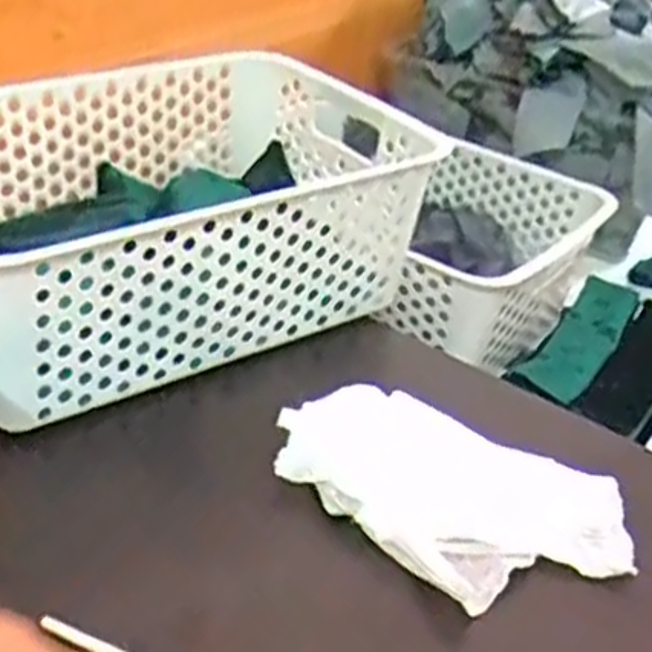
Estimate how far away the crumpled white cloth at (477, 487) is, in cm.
46.5
